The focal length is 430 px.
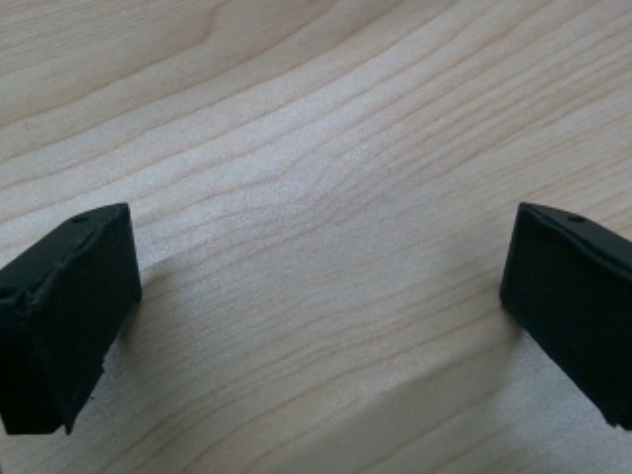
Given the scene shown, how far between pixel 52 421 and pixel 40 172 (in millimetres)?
75

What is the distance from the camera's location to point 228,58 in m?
0.130

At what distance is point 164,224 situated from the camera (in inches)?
4.28

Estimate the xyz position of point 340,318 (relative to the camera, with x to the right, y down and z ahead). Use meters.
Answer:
(0.006, 0.020, 0.103)

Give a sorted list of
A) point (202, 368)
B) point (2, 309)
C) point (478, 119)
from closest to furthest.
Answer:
point (2, 309), point (202, 368), point (478, 119)

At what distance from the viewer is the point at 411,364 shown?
0.100 metres

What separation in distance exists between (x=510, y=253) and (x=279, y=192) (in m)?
0.057

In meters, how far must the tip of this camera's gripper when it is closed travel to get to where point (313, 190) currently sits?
0.016

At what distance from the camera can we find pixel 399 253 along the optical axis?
0.110 m

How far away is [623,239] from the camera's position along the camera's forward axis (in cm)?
7.6

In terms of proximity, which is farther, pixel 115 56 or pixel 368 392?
pixel 115 56

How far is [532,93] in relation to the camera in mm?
133

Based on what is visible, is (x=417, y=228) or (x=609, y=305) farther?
(x=417, y=228)

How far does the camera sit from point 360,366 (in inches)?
3.90

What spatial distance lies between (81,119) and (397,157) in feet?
0.297

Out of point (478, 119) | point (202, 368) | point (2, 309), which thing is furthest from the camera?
point (478, 119)

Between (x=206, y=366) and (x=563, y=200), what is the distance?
10.3 cm

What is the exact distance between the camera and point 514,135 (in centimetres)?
12.7

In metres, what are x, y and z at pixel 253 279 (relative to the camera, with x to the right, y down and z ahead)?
(-0.015, 0.010, 0.105)

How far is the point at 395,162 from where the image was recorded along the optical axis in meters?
0.120

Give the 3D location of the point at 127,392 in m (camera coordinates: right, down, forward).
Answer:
(-0.042, 0.035, 0.094)

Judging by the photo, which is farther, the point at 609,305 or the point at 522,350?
the point at 522,350

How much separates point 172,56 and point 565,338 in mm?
126

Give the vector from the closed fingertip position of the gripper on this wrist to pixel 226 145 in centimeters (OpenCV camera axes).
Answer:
(-2.9, -2.8, 0.7)

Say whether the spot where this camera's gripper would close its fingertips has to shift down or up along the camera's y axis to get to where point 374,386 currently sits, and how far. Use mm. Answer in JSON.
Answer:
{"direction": "down", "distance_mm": 32}

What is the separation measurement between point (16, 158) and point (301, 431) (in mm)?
103

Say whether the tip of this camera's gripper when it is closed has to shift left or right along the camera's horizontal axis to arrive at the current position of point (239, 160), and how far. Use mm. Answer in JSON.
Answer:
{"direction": "left", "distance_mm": 25}
